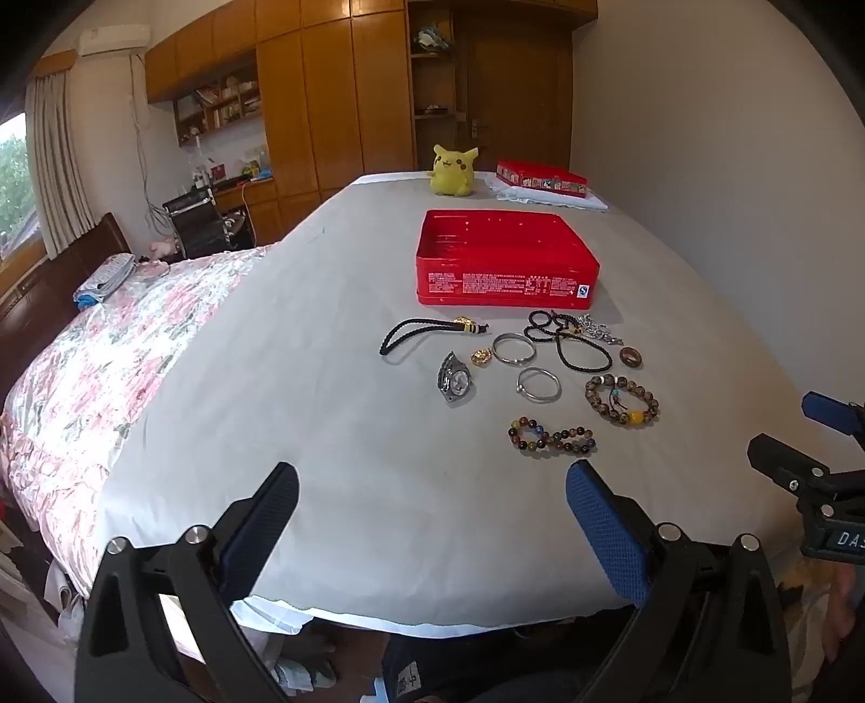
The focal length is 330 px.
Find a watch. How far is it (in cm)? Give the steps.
Position in the image: (454, 379)
Endpoints: (440, 367), (467, 393)
Size in the image = √((467 − 440)² + (393 − 367)²) = 37 px
Actual size ≈ 3.7 cm
Distance from the camera = focal length × actual size ÷ size in the image = 330 × 3.7 ÷ 37 = 33.0 cm
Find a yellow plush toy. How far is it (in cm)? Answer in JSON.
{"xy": [452, 167], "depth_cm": 80.5}
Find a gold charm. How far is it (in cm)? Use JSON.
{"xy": [481, 357], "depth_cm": 35.2}
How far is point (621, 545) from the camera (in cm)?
6.8
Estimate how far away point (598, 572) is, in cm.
18.7
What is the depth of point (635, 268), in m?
0.54
